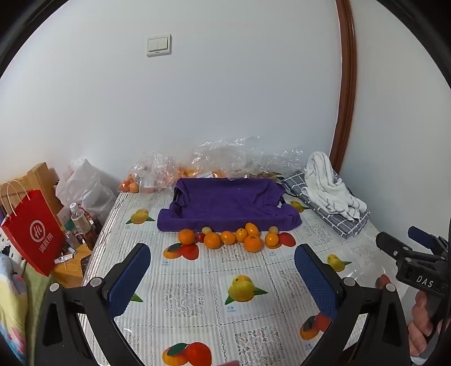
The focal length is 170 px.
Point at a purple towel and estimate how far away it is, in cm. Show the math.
Position in the image: (218, 203)
Edges: (170, 204), (290, 205)
Size in pixels = √((290 − 170)² + (205 − 204)²) = 120 px
Actual size ≈ 33.9 cm
Depth = focal length × actual size ÷ size in pixels = 170 × 33.9 ÷ 120 = 48.0 cm
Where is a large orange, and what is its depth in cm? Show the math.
Position in the image: (212, 240)
Edges: (203, 239), (220, 241)
Size in pixels = √((220 − 203)² + (241 − 239)²) = 17 px
Actual size ≈ 3.9 cm
Depth = focal length × actual size ÷ size in pixels = 170 × 3.9 ÷ 17 = 39.0 cm
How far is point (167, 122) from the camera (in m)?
0.569
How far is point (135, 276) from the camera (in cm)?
8.2
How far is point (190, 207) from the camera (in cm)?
50.5
